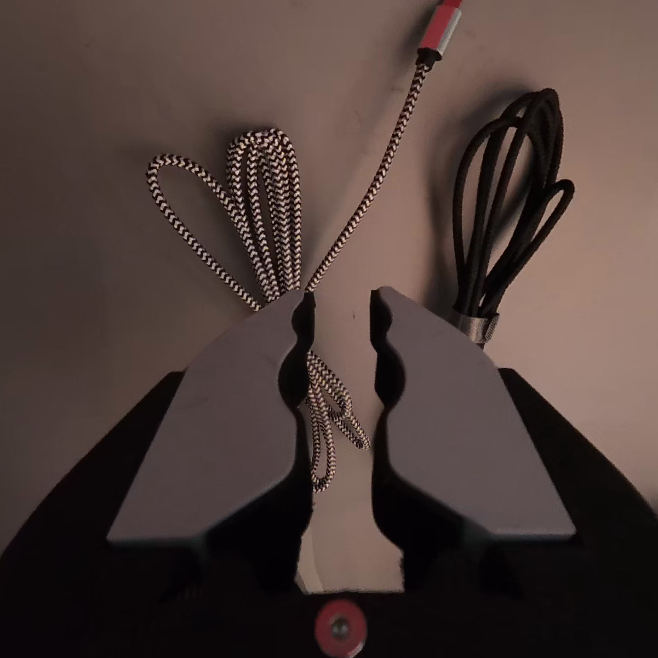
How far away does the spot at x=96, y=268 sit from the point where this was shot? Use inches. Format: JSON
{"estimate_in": 7.2}

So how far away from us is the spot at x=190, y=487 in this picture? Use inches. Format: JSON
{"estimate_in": 2.8}

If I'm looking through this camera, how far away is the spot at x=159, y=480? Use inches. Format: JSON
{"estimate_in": 2.9}

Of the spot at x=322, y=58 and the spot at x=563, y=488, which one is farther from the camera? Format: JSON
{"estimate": "spot at x=322, y=58"}

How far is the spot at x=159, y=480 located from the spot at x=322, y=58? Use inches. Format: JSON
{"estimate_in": 6.2}

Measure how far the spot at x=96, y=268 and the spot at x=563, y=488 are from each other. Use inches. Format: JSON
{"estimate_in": 7.1}

